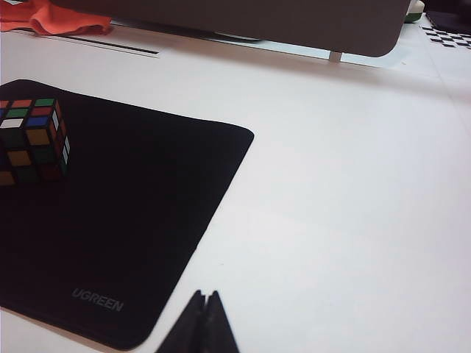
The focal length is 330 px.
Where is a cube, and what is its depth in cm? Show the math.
Location: (34, 145)
Opposite edges: (35, 99), (35, 182)
Apparent size = 182 - 99 = 83 px
Real size ≈ 7.7 cm
Distance from the camera = focal length · real size / apparent size = 330 · 7.7 / 83 = 30.6 cm
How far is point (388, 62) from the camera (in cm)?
69.7
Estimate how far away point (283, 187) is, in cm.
33.5
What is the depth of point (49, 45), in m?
0.620
